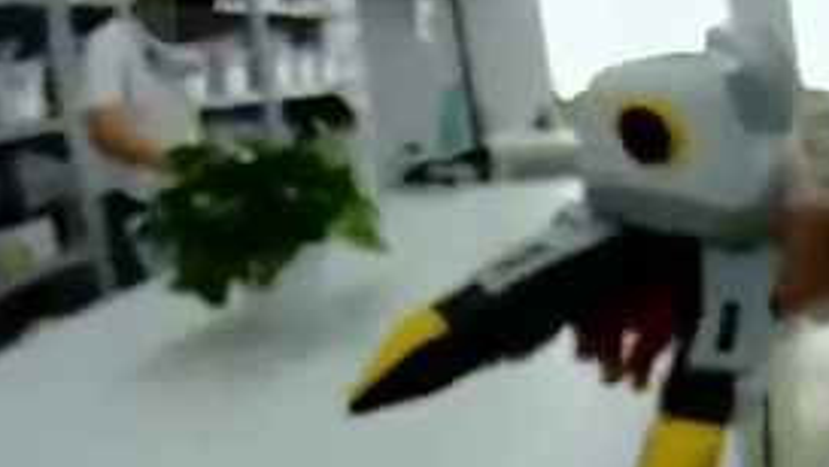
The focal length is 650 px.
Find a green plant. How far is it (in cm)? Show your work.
Location: (241, 207)
Opposite edges: (146, 244), (353, 173)
Apparent span = √((353 - 146)² + (244 - 173)²) = 219 px
Actual span ≈ 31.0 cm
Distance from the camera = focal length · actual span / apparent span = 650 · 31.0 / 219 = 92.0 cm
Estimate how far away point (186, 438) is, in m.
0.68
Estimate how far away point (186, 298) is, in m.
1.25
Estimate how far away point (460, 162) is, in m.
2.12
